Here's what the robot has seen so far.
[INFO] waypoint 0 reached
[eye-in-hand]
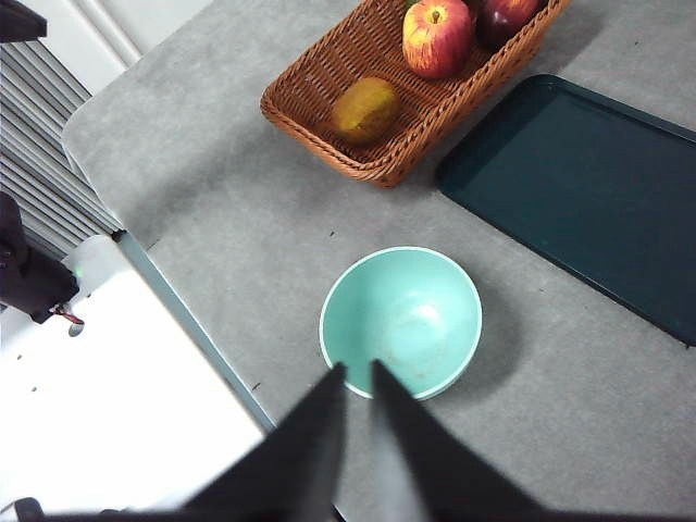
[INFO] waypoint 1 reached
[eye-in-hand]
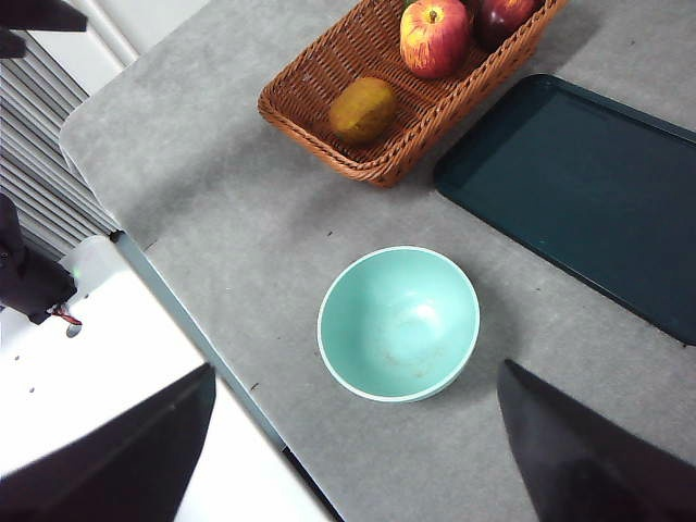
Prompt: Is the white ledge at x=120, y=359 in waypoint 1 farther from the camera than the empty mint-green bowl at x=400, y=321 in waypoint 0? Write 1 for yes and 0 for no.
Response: 1

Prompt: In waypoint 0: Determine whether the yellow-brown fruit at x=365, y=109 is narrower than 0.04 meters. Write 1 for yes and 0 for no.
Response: 0

